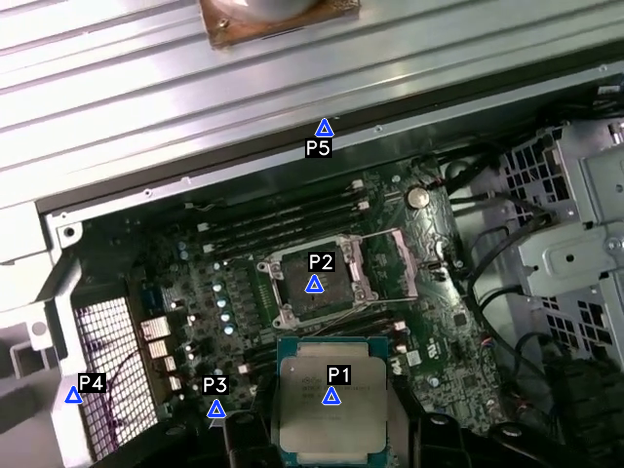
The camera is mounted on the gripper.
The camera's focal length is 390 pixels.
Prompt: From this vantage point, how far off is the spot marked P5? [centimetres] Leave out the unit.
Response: 22.0

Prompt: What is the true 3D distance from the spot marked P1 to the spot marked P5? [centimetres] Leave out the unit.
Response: 14.3

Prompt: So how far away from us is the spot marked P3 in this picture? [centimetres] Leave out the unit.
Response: 36.5

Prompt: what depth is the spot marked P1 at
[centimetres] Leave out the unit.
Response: 15.3

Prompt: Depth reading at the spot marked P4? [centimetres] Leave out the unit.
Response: 22.0

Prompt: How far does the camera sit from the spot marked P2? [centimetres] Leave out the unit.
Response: 36.7

